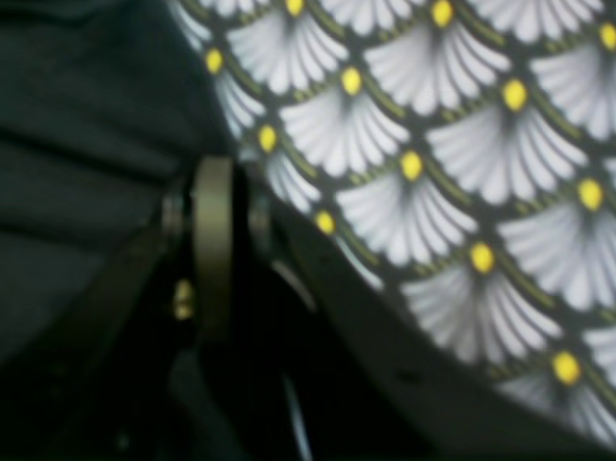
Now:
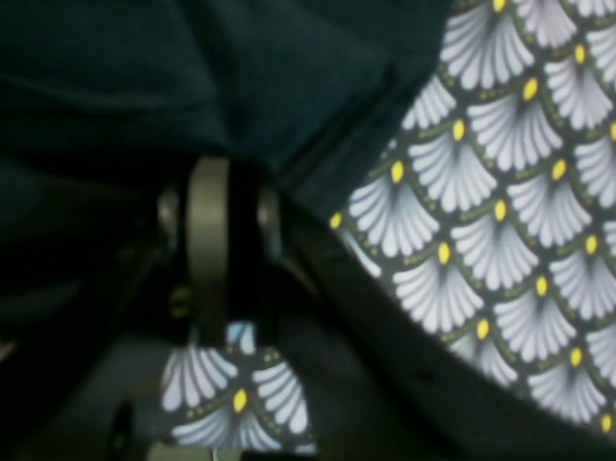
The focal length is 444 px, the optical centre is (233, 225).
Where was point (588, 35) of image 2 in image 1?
out of view
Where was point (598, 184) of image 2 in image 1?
out of view
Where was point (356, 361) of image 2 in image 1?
on the gripper
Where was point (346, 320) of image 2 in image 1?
on the gripper
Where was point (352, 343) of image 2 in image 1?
on the gripper
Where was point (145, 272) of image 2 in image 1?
on the gripper
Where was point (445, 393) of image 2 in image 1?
on the gripper
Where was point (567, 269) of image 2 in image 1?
out of view
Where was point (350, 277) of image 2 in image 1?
on the gripper
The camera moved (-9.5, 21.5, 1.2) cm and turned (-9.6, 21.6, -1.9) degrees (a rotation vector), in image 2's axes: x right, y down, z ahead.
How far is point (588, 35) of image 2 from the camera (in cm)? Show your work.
In image 1: out of view, so can't triangulate
Depth ≈ 14.1 cm
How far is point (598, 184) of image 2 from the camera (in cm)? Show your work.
In image 1: out of view, so can't triangulate
Depth ≈ 14.8 cm
